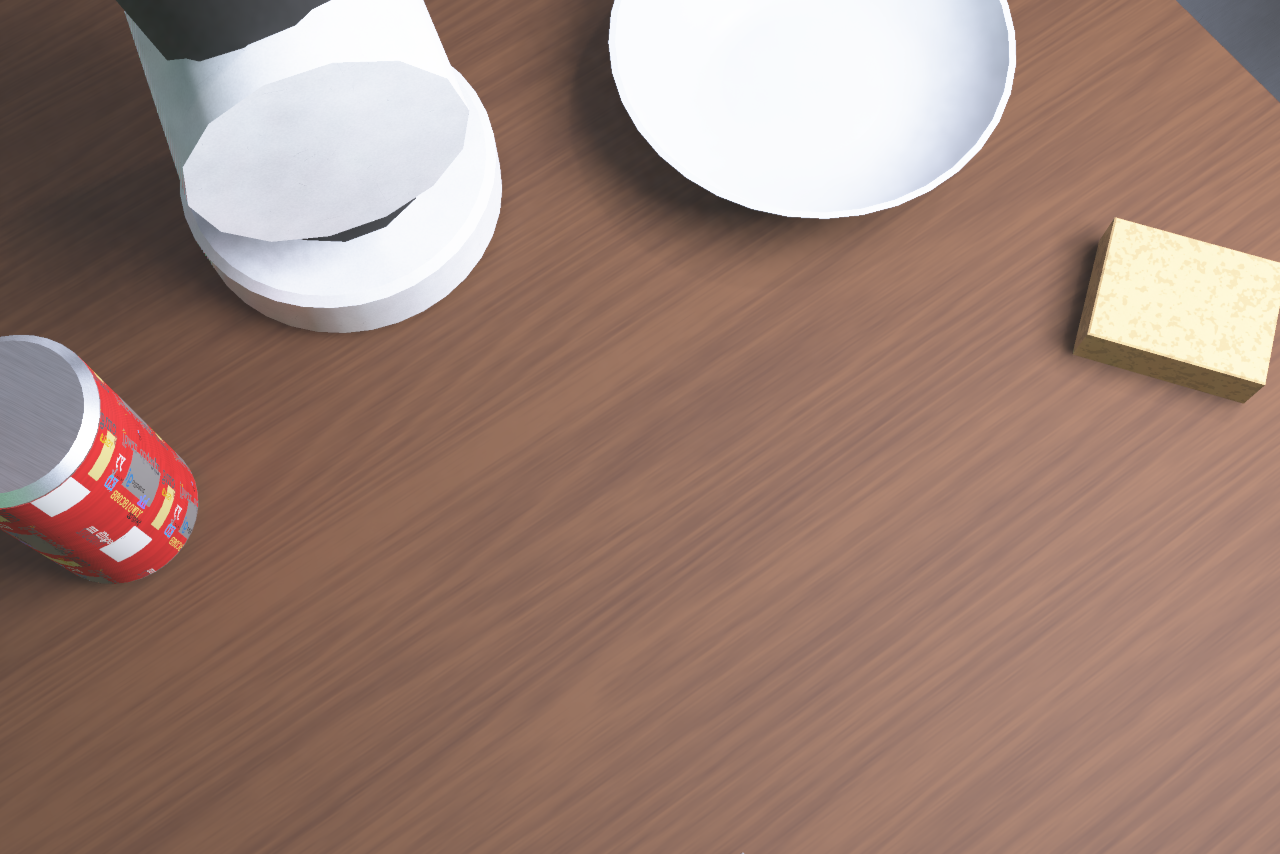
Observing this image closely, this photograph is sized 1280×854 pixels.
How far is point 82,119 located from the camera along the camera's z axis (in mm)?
668

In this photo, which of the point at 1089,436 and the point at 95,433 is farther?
the point at 1089,436

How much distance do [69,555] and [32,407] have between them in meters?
0.078

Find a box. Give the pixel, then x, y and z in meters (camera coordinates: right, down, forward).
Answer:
(1180, 311), at (0.237, -0.051, 0.603)

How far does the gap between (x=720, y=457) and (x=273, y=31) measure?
25.9cm

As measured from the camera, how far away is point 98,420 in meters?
0.489

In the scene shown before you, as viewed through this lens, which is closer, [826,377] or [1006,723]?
[1006,723]

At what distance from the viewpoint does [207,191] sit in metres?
0.502

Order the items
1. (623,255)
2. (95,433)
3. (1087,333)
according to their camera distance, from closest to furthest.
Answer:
1. (95,433)
2. (1087,333)
3. (623,255)

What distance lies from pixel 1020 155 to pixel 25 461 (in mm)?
458

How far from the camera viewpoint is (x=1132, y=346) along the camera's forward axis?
598 millimetres

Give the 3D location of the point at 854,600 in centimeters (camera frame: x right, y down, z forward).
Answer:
(9.1, 7.4, 58.5)

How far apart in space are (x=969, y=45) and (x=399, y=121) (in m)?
0.292

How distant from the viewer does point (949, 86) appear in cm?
65.3

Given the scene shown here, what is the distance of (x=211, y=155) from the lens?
1.588 feet

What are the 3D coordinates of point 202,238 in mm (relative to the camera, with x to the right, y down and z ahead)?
(-194, -83, 607)

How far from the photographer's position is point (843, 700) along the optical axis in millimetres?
571

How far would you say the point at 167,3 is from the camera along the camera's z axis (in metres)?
0.442
